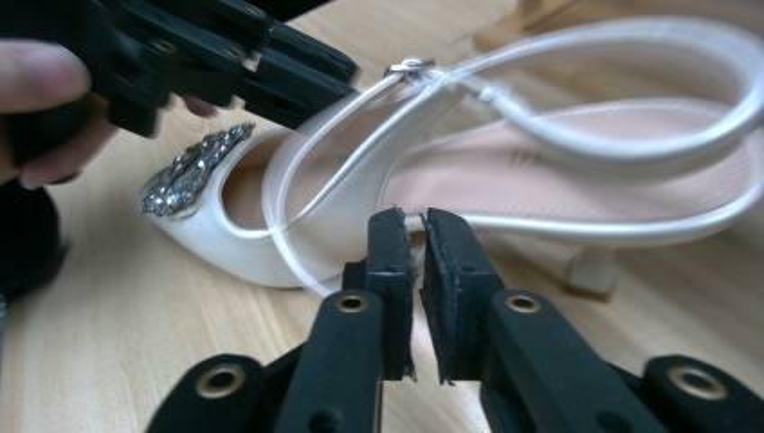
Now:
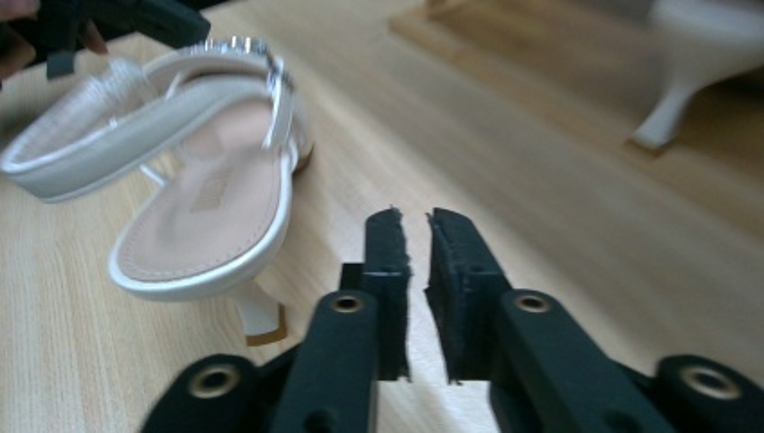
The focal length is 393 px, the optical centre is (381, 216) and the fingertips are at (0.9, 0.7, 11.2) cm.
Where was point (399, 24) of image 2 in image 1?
[485, 39]
